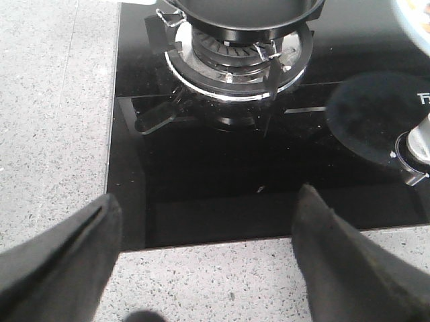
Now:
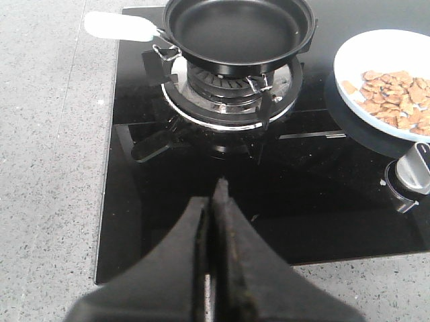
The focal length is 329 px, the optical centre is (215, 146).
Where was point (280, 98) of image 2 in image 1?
[289, 67]
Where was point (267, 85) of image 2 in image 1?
[276, 52]
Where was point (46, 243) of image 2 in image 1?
[50, 213]
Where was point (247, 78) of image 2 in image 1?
[255, 44]
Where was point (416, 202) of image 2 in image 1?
[427, 175]
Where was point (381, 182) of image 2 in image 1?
[392, 154]
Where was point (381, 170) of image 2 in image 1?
[392, 141]
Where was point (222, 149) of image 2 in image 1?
[228, 121]
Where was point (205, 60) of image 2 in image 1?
[210, 24]
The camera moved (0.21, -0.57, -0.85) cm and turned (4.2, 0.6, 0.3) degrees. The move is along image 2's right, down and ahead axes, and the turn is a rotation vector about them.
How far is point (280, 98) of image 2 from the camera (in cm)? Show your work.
In image 1: (289, 67)
Lens distortion: small
With the camera's turn undone = (289, 67) rotated by (-4.2, -0.6, -0.3) degrees = (284, 92)
Parallax in y = 92 − 98 = -6 px, too small to triangulate
Estimated depth ≈ 39.9 cm
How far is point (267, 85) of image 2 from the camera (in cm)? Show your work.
In image 1: (276, 52)
Lens distortion: small
With the camera's turn undone = (276, 52) rotated by (-4.2, -0.6, -0.3) degrees = (271, 77)
Parallax in y = 77 − 85 = -8 px, too small to triangulate
Estimated depth ≈ 34.0 cm
